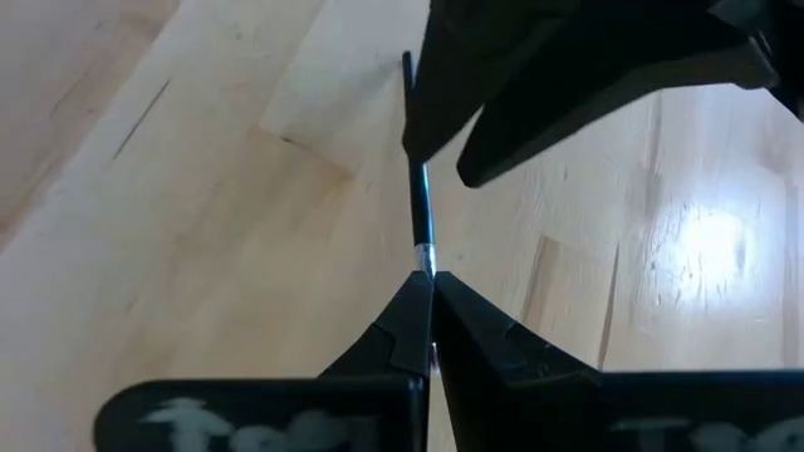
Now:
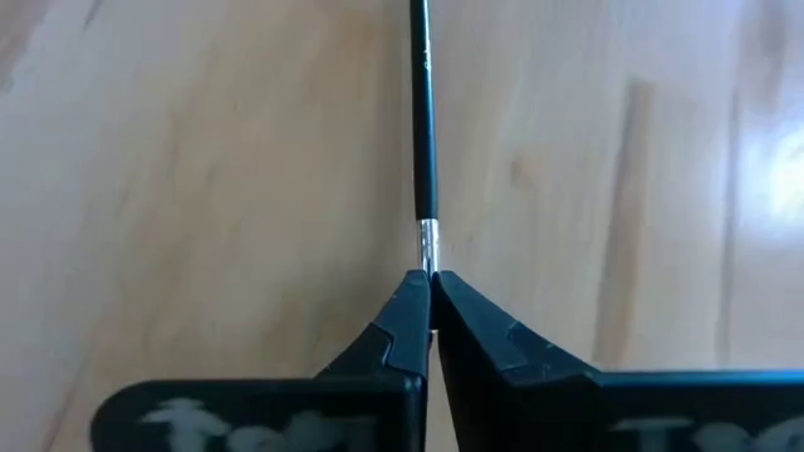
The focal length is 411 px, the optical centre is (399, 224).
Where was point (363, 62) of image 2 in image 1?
[340, 206]
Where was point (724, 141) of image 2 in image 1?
[604, 291]
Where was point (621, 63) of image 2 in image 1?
[537, 222]
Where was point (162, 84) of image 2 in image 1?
[174, 211]
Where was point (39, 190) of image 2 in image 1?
[58, 294]
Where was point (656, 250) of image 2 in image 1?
hidden
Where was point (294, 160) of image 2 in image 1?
[274, 284]
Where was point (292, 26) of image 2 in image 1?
[286, 171]
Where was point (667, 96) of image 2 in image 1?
[568, 251]
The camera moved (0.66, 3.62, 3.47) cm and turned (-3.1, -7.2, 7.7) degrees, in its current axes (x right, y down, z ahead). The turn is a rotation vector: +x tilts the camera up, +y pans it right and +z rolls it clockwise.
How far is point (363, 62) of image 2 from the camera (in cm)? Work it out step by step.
Match in image 1: (340, 206)
Lens distortion: small
With the camera's turn undone = (340, 206) rotated by (3.1, 7.2, -7.7) degrees = (388, 189)
Disparity in y = 189 − 62 = 127 px
Pixels from centre = 189 − 224 = -35 px
Depth = (focal length × move down − pixels from centre × move ahead) ÷ disparity = (411 × 3.62 − (-35) × 3.47) ÷ 127 = (1487.82 − (-121.45)) ÷ 127 = 1609.27 ÷ 127 = 12.7 cm
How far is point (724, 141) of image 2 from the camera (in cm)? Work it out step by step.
Match in image 1: (604, 291)
Lens distortion: small
With the camera's turn undone = (604, 291) rotated by (3.1, 7.2, -7.7) degrees = (678, 239)
Disparity in y = 239 − 141 = 98 px
Pixels from centre = 239 − 224 = 15 px
Depth = (focal length × move down − pixels from centre × move ahead) ÷ disparity = (411 × 3.62 − 15 × 3.47) ÷ 98 = (1487.82 − 52.05) ÷ 98 = 1435.77 ÷ 98 = 14.7 cm
